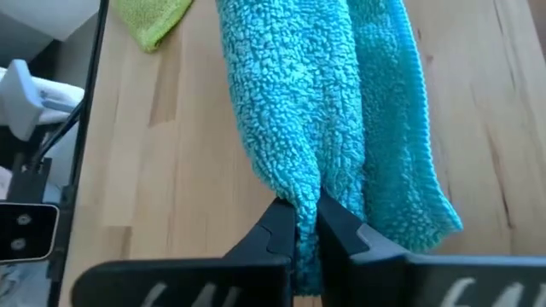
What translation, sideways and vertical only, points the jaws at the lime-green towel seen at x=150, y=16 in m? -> left by 0.095, up by 0.078
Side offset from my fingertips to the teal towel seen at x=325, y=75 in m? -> right by 0.009
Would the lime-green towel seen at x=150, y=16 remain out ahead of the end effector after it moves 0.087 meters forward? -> Yes
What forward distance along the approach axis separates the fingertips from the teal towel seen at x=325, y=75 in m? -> 0.014
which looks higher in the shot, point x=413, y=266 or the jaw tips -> The jaw tips
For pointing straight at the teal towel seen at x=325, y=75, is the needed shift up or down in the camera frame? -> up
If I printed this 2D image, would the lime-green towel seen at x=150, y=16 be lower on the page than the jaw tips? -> No
